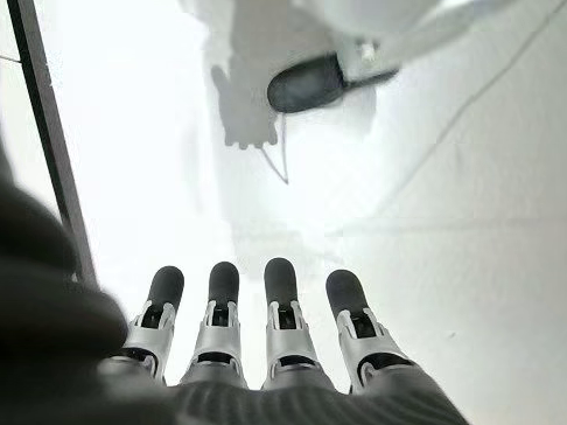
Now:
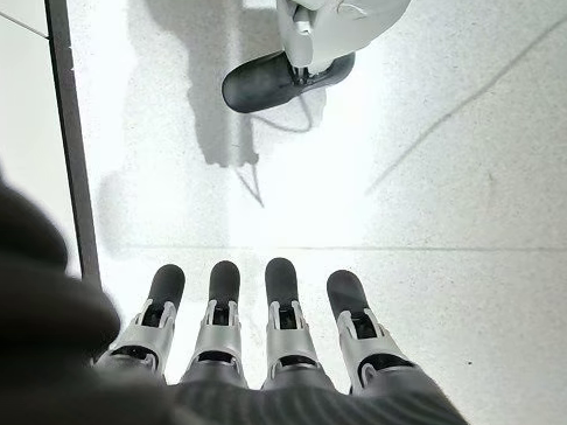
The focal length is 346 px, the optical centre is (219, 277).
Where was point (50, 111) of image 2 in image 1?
[30, 127]
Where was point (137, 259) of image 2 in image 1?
[127, 255]
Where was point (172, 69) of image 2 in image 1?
[141, 73]
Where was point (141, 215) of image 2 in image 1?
[128, 214]
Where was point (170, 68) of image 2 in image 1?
[140, 72]
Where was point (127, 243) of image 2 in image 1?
[117, 241]
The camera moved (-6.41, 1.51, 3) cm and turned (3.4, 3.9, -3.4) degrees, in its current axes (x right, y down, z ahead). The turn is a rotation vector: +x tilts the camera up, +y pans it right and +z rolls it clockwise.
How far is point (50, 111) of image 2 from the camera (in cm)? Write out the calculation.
In image 1: (30, 127)
Lens distortion: small
Without the rotation = (30, 127) rotated by (-3.4, -3.9, 3.4) degrees = (12, 134)
Disparity in x = 12 − 50 = -38 px
Pixels from centre = 12 − 219 = -207 px
Depth = (focal length × move right − pixels from centre × move ahead) / disparity = (346 × (-6.41) − (-207) × 3) / (-38) = (-2217.86 − (-621)) / (-38) = -1596.86 / (-38) = 42.0 cm
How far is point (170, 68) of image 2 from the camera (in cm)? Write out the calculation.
In image 1: (140, 72)
Lens distortion: small
Without the rotation = (140, 72) rotated by (-3.4, -3.9, 3.4) degrees = (129, 91)
Disparity in x = 129 − 170 = -41 px
Pixels from centre = 129 − 219 = -90 px
Depth = (focal length × move right − pixels from centre × move ahead) / disparity = (346 × (-6.41) − (-90) × 3) / (-41) = (-2217.86 − (-270)) / (-41) = -1947.86 / (-41) = 47.5 cm
